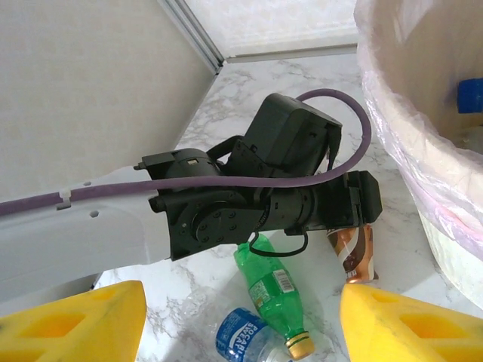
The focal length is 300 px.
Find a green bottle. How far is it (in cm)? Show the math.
Location: (266, 285)
Endpoints: (256, 308), (297, 289)
Span in the image = √((297 − 256)² + (308 − 289)²) = 45 px
True span ≈ 5.7 cm
Distance from the camera = focal length × true span / span in the image = 300 × 5.7 / 45 = 38.0 cm
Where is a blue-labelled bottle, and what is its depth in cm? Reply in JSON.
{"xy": [238, 337], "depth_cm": 35.4}
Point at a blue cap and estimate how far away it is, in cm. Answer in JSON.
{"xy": [469, 95], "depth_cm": 25.7}
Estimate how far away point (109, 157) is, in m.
0.669
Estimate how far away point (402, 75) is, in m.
0.205
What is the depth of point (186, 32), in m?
0.757
